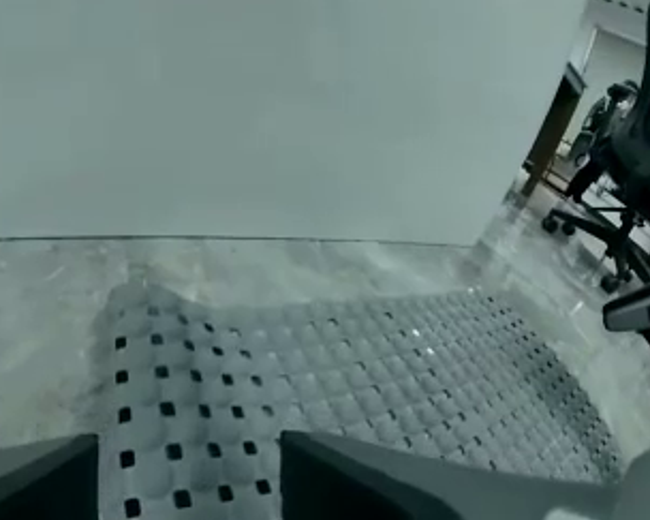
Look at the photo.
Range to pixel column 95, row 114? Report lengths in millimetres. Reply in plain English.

Roughly 258 mm from the viewpoint.

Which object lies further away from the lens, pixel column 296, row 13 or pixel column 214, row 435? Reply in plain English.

Pixel column 296, row 13 is further.

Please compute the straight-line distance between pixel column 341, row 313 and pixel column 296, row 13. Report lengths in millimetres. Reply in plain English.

Just about 333 mm.

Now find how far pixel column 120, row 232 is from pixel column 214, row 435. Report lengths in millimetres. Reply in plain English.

roughly 274 mm

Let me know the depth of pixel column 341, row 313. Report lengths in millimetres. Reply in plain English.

The camera is 375 mm from pixel column 341, row 313.

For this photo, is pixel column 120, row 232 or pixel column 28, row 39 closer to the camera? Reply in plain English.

Pixel column 28, row 39 is the nearer one.

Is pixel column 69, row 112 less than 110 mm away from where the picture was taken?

Nope

